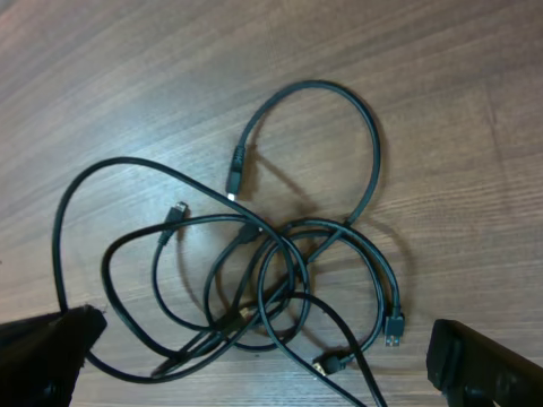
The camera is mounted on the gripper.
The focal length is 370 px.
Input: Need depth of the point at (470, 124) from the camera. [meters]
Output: approximately 0.264 m
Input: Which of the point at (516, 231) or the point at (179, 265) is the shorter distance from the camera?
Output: the point at (516, 231)
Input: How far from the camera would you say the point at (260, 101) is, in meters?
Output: approximately 0.323 m
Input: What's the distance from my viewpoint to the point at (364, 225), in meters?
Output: approximately 0.300 m
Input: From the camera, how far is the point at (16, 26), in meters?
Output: approximately 0.437 m
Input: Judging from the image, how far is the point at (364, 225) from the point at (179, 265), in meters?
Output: approximately 0.193 m
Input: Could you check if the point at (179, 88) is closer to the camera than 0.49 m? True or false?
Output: true
